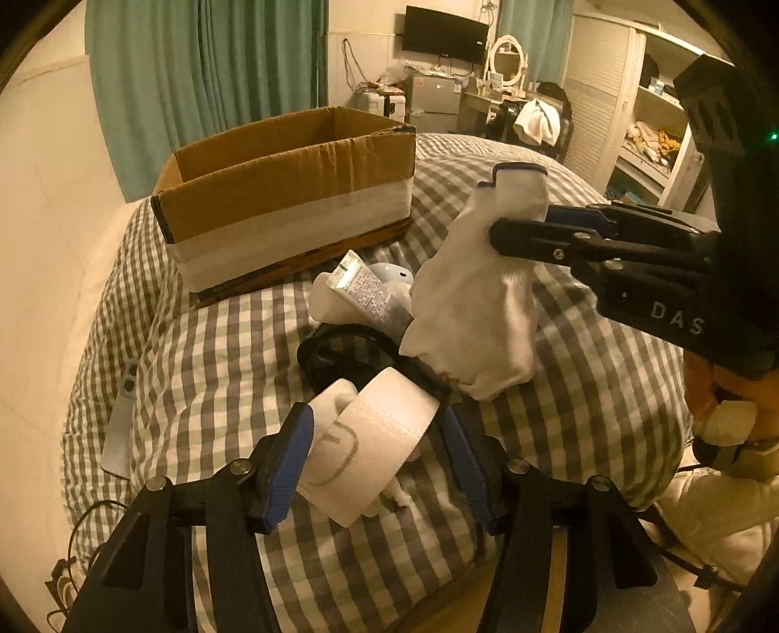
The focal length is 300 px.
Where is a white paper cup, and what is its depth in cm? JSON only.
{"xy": [375, 438], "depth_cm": 11.3}
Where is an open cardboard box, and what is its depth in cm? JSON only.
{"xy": [287, 195], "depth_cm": 20.0}
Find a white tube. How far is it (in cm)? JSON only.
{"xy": [370, 292], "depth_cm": 18.1}
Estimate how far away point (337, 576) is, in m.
0.117
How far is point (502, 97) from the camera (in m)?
1.765
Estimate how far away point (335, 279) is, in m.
0.169
